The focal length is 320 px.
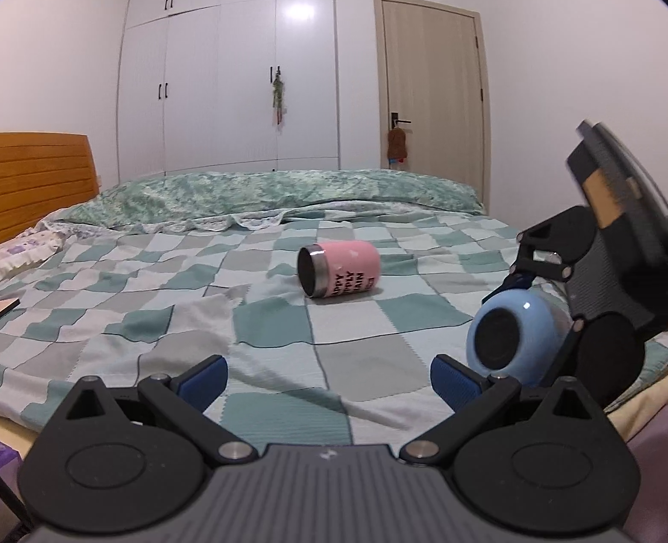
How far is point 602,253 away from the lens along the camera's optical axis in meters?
0.14

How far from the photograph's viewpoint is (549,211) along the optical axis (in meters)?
1.70

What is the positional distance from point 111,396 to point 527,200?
2.39 meters

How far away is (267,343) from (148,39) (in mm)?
2704

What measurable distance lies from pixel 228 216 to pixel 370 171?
0.57 metres

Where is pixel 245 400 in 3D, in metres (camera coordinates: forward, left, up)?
(0.249, 0.075, -0.109)

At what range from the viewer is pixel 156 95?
6.096ft

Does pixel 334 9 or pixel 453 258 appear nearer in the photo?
pixel 453 258

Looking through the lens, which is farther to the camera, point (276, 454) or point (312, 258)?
point (312, 258)

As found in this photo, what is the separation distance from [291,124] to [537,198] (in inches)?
69.50

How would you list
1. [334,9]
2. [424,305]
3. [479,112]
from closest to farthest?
[424,305] → [334,9] → [479,112]

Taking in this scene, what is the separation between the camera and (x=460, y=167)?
2.26m

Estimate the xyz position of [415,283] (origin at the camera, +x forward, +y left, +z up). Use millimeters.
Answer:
(518, -135, -19)

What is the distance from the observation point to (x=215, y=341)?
317 mm

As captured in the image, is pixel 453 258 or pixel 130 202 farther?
pixel 130 202

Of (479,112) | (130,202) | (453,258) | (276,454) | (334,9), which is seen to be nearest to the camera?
(276,454)

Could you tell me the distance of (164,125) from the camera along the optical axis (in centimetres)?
194.7

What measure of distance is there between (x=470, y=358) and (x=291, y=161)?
83.97 inches

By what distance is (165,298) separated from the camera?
47.1cm

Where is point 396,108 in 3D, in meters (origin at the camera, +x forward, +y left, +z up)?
(2.085, -0.461, 1.186)

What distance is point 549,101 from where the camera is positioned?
1482mm

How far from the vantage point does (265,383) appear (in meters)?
0.27

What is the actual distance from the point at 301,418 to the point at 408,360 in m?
0.13
